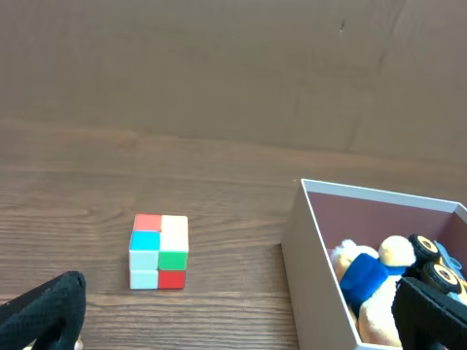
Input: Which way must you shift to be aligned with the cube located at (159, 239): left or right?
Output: Left, judging by the image.
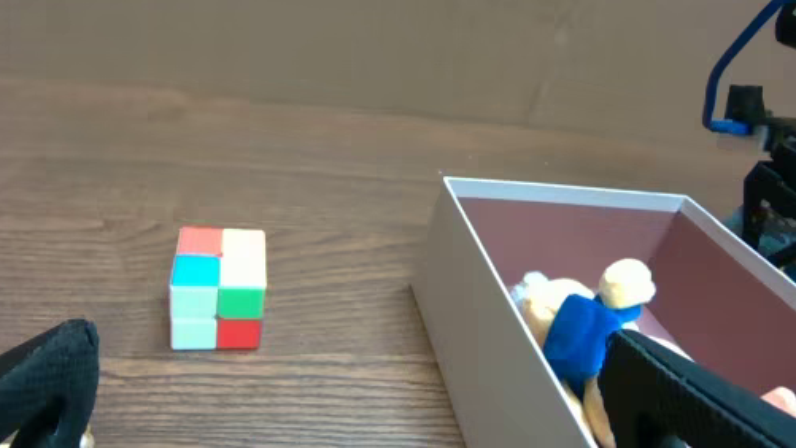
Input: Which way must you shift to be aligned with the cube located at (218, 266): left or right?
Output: Left, judging by the image.
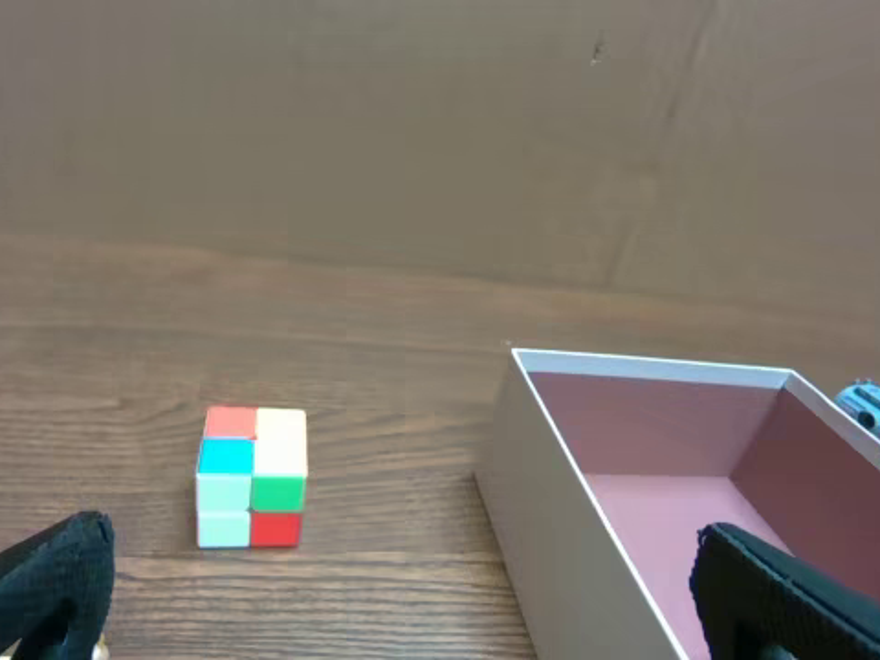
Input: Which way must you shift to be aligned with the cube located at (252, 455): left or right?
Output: Left, judging by the image.
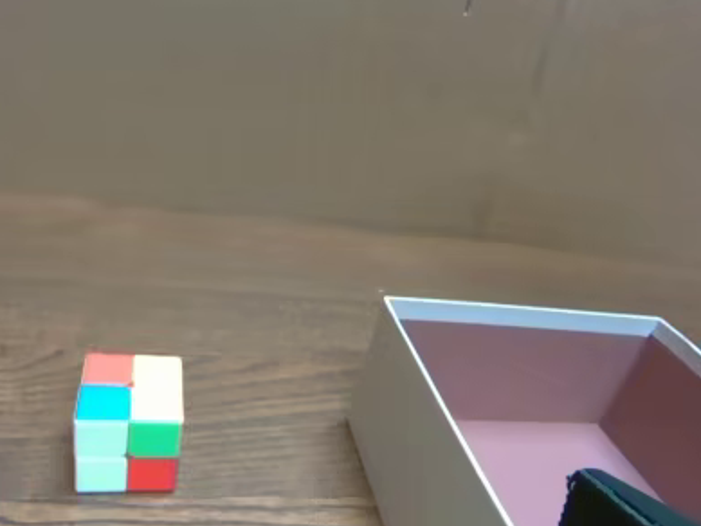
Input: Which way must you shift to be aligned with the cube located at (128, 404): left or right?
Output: Left, judging by the image.
